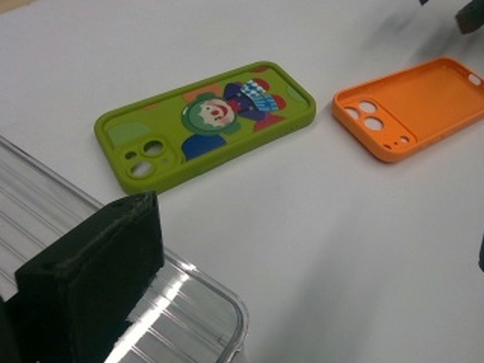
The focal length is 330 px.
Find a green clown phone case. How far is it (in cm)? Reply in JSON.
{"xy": [174, 133], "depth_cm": 22.6}
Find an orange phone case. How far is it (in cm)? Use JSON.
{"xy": [400, 111], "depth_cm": 27.7}
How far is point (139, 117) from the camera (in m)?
0.233
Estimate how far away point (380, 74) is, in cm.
31.1
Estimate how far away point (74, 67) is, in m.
0.275
